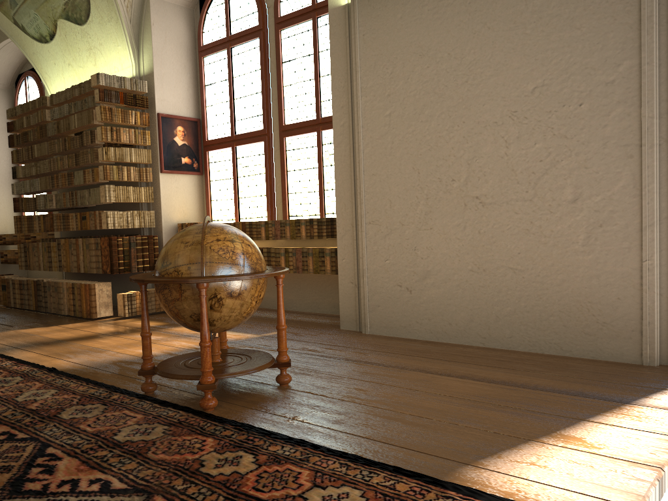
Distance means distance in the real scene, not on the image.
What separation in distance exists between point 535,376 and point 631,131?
227cm

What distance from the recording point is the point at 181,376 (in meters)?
4.37

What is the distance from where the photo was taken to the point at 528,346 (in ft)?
18.8

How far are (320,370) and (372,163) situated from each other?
8.81ft

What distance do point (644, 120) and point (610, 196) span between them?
69cm

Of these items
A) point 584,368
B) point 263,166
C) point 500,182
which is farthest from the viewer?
point 263,166

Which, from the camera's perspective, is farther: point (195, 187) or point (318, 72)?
point (195, 187)

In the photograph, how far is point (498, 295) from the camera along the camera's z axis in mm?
5906

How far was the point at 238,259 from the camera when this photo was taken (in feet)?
14.5

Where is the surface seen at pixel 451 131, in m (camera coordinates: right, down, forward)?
(1.24, -1.38, 6.11)

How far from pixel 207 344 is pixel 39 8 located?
30.4 ft

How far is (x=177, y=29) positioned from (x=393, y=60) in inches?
203

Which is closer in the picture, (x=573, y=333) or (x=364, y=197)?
(x=573, y=333)

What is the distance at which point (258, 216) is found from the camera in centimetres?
956

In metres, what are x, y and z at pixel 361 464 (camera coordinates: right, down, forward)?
(0.15, 1.09, 3.12)

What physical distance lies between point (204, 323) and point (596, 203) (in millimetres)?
3607

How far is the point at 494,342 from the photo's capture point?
597cm

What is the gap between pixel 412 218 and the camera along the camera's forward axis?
21.3 feet

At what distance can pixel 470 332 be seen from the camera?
614cm

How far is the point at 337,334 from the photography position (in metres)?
7.02

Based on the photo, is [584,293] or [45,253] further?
[45,253]

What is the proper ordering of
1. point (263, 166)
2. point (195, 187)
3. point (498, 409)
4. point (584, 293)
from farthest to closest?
point (195, 187), point (263, 166), point (584, 293), point (498, 409)

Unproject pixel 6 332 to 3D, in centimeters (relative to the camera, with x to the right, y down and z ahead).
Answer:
(-463, 99, 817)
